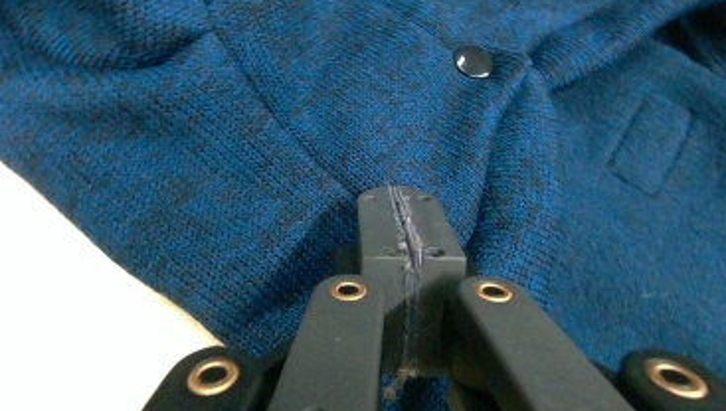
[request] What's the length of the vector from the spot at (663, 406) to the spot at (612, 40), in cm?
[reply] 14.6 cm
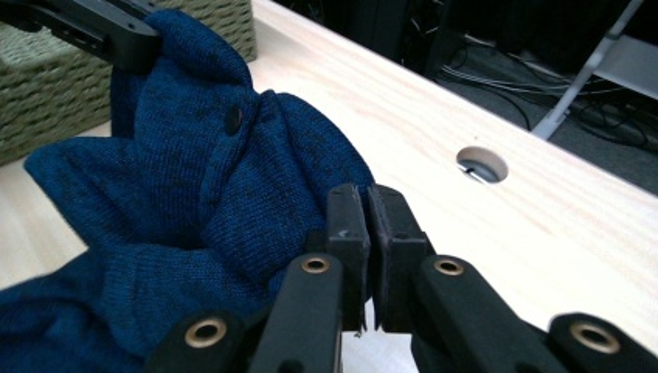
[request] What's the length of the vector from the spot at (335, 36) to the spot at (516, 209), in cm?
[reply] 33.5 cm
